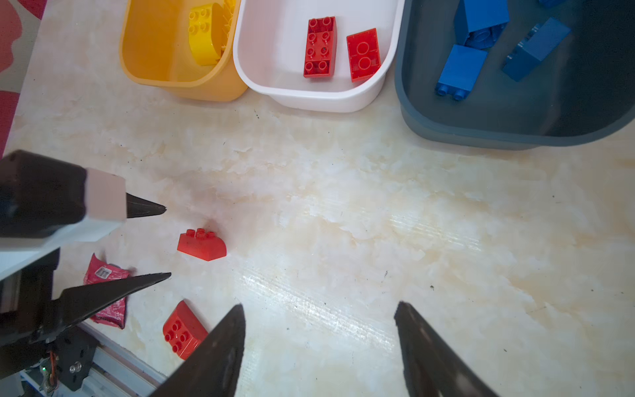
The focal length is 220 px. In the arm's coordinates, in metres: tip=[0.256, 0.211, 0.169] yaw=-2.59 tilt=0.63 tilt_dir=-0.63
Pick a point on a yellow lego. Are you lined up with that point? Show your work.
Yellow lego: pixel (210, 18)
Going straight down, the gripper lands at: (355, 254)
Gap right in the image: about -0.161 m
Gap up in the image: about 0.259 m
Image right, in the arm's axes = (cos(yaw), sin(yaw)) = (cos(-2.59), sin(-2.59)) = (-0.852, -0.524)
Image up, in the arm's axes = (-sin(yaw), cos(yaw)) = (0.524, -0.852)
Move = gap right * image right + gap up * image up = -0.161 * (-0.852, -0.524) + 0.259 * (0.524, -0.852) = (0.273, -0.136) m
New position = tip + move = (0.256, 0.211) + (0.273, -0.136) = (0.529, 0.075) m
Distance to move = sqrt(0.273^2 + (-0.136)^2) = 0.305 m
Lined up (within 0.02 m)? 0.305 >= 0.02, so no
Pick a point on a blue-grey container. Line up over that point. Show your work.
Blue-grey container: pixel (572, 102)
Going straight down, the gripper lands at: (355, 254)
Gap right in the image: about 0.195 m
Gap up in the image: about 0.132 m
Image right, in the arm's axes = (cos(yaw), sin(yaw)) = (cos(-2.59), sin(-2.59)) = (-0.852, -0.524)
Image up, in the arm's axes = (-sin(yaw), cos(yaw)) = (0.524, -0.852)
Move = gap right * image right + gap up * image up = 0.195 * (-0.852, -0.524) + 0.132 * (0.524, -0.852) = (-0.097, -0.215) m
New position = tip + move = (0.256, 0.211) + (-0.097, -0.215) = (0.159, -0.004) m
Distance to move = sqrt((-0.097)^2 + (-0.215)^2) = 0.236 m
Lined up before the move (within 0.02 m)? 0.236 >= 0.02, so no
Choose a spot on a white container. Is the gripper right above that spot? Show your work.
White container: pixel (270, 39)
Going straight down, the gripper lands at: (355, 254)
Gap right in the image: about -0.098 m
Gap up in the image: about 0.245 m
Image right, in the arm's axes = (cos(yaw), sin(yaw)) = (cos(-2.59), sin(-2.59)) = (-0.852, -0.524)
Image up, in the arm's axes = (-sin(yaw), cos(yaw)) = (0.524, -0.852)
Move = gap right * image right + gap up * image up = -0.098 * (-0.852, -0.524) + 0.245 * (0.524, -0.852) = (0.212, -0.157) m
New position = tip + move = (0.256, 0.211) + (0.212, -0.157) = (0.468, 0.054) m
Distance to move = sqrt(0.212^2 + (-0.157)^2) = 0.264 m
Lined up (within 0.02 m)? 0.264 >= 0.02, so no
